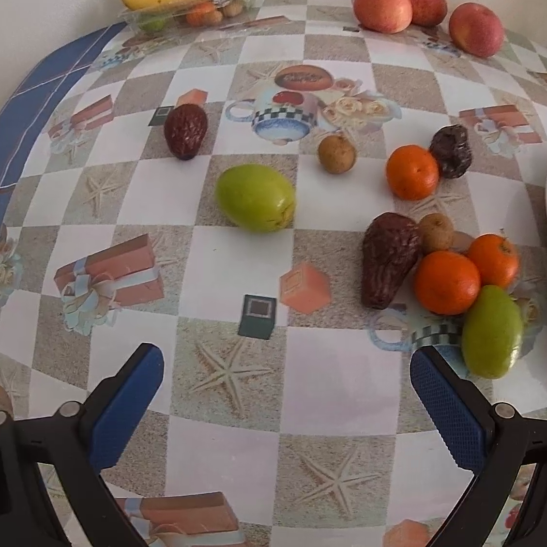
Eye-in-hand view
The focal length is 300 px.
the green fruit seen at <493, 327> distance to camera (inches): 5
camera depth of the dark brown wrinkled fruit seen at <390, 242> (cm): 15
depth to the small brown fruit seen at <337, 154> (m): 0.18
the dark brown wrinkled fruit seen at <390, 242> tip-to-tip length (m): 0.05
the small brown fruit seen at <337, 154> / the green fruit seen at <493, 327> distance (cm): 14
